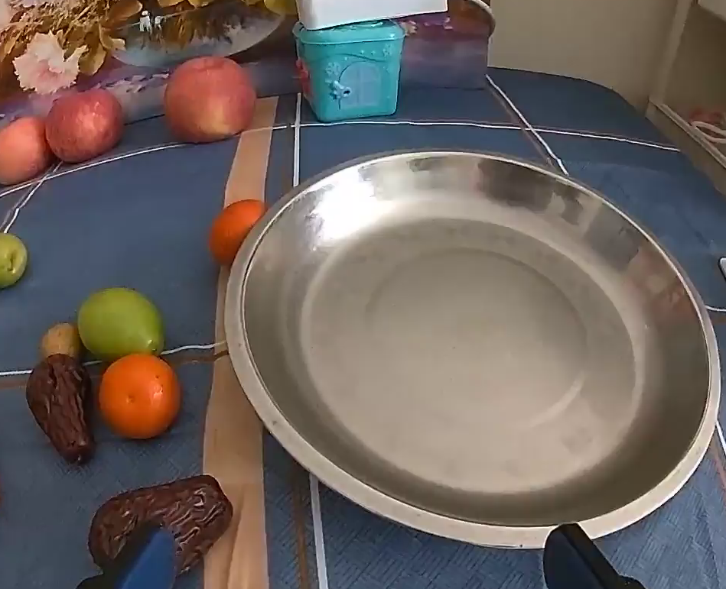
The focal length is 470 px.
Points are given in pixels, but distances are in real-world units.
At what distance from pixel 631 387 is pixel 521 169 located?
0.472 feet

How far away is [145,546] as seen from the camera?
8.1 cm

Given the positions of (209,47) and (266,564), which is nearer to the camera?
(266,564)

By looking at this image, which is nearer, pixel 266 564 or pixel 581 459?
pixel 266 564

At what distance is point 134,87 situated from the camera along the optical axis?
393 millimetres

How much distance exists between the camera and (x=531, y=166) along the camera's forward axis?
269mm

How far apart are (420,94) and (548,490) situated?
0.37m

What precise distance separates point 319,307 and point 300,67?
252 millimetres

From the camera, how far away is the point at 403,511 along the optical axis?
0.13 m

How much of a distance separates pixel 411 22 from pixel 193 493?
0.43 metres

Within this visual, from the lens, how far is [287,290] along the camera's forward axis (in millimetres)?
222

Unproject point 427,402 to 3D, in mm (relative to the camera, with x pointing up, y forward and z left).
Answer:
(-45, 192, -27)

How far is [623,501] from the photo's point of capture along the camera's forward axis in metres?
0.13

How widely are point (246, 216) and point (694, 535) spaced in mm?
257

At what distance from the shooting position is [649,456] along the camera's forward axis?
157mm

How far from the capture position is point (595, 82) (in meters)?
0.50

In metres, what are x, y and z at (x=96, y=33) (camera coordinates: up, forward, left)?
(0.270, 0.350, 0.246)

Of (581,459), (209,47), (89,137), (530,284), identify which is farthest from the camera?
(209,47)

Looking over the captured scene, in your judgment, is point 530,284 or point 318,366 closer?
point 318,366

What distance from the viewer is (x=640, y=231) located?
0.23m

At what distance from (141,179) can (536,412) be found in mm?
308

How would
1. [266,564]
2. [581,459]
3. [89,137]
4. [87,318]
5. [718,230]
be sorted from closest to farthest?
[266,564] < [581,459] < [87,318] < [718,230] < [89,137]

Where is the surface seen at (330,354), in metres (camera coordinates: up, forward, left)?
(-0.027, 0.208, 0.015)
